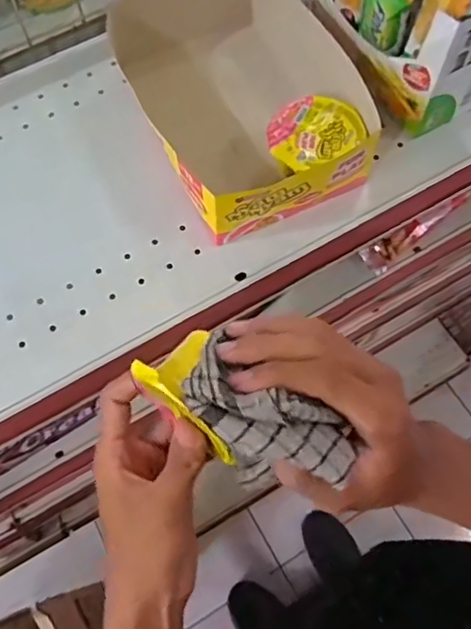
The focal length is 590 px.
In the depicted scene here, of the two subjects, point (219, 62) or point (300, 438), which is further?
point (219, 62)

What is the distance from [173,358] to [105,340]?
0.13m

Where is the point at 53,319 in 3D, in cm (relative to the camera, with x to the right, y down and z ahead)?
(-13.9, 0.3, 44.2)

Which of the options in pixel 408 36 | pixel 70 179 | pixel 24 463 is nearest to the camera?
pixel 408 36

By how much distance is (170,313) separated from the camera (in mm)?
455

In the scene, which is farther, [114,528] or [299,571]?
[299,571]

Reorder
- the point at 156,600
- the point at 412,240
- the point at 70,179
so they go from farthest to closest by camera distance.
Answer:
1. the point at 412,240
2. the point at 70,179
3. the point at 156,600

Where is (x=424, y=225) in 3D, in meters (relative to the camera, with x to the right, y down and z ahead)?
(0.212, -0.102, 0.662)

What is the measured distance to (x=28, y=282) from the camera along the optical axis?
45.2 centimetres

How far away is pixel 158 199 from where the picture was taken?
1.575 ft

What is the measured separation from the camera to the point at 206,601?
4.540 ft

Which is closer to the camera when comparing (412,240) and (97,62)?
(97,62)

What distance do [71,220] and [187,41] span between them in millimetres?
209

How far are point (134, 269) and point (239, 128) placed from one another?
0.523 ft

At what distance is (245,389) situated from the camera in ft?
0.96

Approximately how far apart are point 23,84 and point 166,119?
143 mm

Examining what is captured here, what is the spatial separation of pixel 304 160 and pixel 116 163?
165 mm

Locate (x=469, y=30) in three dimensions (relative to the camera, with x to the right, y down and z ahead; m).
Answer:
(0.160, -0.196, 0.394)

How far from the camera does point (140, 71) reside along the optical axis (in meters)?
0.52

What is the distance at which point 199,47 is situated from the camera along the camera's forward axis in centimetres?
53.1

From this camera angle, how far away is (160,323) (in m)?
0.45

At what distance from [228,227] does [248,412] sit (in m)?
0.19

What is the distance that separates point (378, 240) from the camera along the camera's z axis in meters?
0.66
